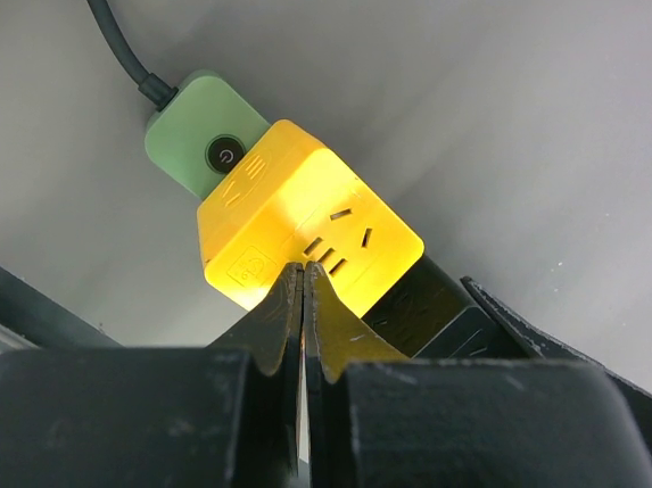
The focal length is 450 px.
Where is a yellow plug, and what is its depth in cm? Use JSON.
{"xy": [290, 204], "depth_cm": 14.2}
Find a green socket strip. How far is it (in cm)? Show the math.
Position in the image: (207, 129)
Endpoints: (165, 172), (236, 93)
Size in the image = sqrt((236 - 165)**2 + (172 - 93)**2) = 106 px
True size ~ 4.5 cm
Distance from the camera = focal length * true size / size in the image = 450 * 4.5 / 106 = 19.1 cm
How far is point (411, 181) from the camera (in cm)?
25.1
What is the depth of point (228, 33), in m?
0.200
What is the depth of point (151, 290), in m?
0.235
